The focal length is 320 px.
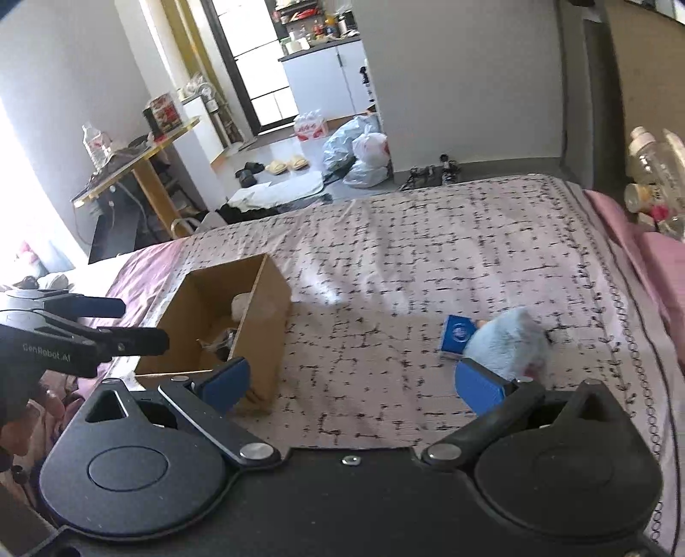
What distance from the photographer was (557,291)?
356 mm

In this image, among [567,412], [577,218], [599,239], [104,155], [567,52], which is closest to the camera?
[567,412]

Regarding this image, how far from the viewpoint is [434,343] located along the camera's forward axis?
375 mm

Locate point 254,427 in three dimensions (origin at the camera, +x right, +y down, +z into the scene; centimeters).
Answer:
(-11.4, 17.0, 34.1)

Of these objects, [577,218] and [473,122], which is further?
[473,122]

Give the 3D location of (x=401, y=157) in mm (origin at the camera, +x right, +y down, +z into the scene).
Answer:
(255, -634, 1502)

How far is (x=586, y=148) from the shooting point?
41.27 inches

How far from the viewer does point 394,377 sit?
348 millimetres

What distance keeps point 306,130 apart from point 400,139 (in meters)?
1.268

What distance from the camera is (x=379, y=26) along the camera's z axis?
1.039 m

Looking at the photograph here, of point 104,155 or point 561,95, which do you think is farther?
point 561,95

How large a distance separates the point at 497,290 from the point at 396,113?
1242 mm

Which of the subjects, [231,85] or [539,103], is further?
[231,85]

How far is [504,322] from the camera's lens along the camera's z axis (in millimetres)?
276

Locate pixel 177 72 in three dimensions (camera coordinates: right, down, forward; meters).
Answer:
(-1.707, -2.085, 2.297)

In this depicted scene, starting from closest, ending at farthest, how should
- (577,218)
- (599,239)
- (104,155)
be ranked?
(599,239) < (577,218) < (104,155)

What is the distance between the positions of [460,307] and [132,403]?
39.4cm

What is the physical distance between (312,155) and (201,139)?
1192mm

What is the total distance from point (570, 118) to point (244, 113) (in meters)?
2.991

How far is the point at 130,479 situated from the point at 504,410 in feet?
0.272

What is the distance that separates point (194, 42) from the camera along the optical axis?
2248mm

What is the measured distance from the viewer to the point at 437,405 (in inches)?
12.40

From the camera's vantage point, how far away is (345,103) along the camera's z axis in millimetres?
2385
